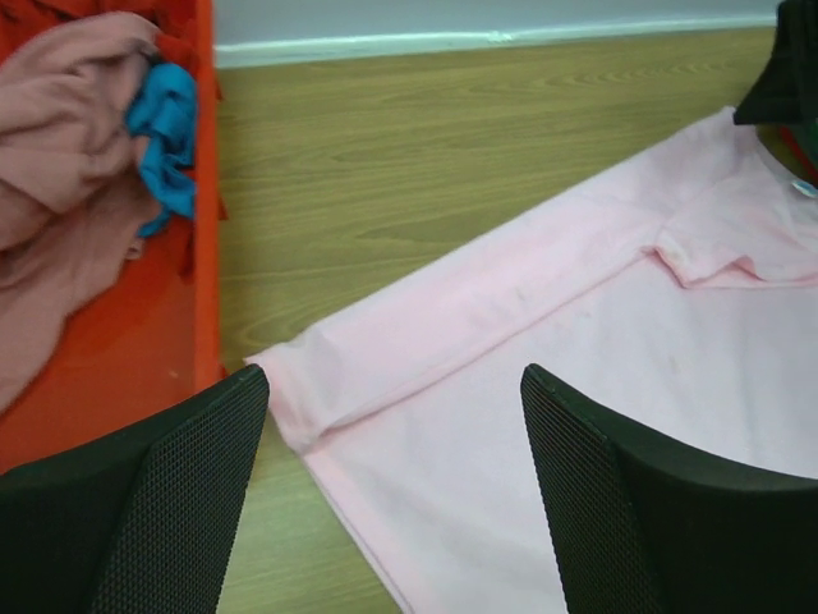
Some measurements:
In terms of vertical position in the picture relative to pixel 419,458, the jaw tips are further up.
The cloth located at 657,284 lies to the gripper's right.
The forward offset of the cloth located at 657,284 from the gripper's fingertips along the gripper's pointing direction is 227 millimeters.
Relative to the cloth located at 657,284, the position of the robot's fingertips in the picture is lower.
